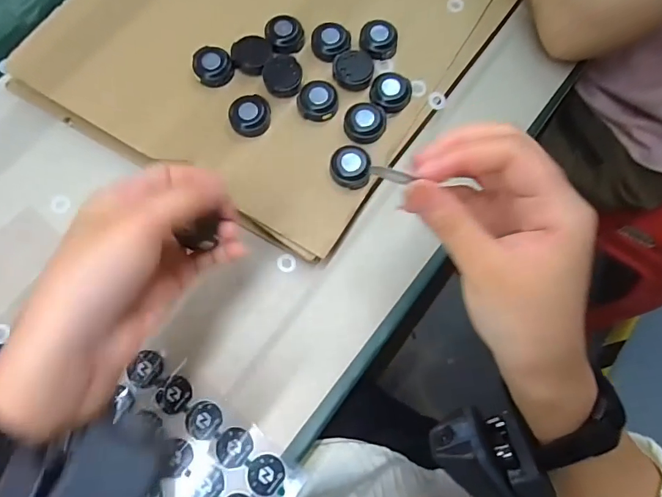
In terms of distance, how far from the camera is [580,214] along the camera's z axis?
0.554 feet

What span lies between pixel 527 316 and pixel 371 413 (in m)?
0.342

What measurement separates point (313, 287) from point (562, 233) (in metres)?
0.183

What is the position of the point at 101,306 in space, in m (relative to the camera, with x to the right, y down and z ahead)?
(-0.093, 0.024, 0.173)

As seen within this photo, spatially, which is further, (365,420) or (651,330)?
(651,330)

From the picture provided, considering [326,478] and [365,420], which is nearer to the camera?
[326,478]

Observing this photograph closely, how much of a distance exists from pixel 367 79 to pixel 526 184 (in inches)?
7.91

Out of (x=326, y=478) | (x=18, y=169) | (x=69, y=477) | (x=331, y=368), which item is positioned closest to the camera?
(x=69, y=477)

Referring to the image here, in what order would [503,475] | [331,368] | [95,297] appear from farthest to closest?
[331,368]
[503,475]
[95,297]

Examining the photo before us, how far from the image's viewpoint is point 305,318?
0.307 metres

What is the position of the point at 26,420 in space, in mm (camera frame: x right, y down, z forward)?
(-115, 65, 162)

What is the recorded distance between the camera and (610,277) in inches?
35.07

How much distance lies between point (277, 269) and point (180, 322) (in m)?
0.078

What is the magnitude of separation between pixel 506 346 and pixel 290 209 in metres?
0.179

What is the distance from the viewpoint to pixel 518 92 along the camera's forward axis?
360 mm

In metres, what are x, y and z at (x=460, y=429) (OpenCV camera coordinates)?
(0.066, 0.091, 0.218)

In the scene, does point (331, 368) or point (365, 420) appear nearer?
point (331, 368)

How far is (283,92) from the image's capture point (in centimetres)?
32.6

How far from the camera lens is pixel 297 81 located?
0.326m

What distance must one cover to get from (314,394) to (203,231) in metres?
0.139

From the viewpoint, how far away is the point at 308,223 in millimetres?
307

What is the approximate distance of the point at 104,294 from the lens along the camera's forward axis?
0.172 meters

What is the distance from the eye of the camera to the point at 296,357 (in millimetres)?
299
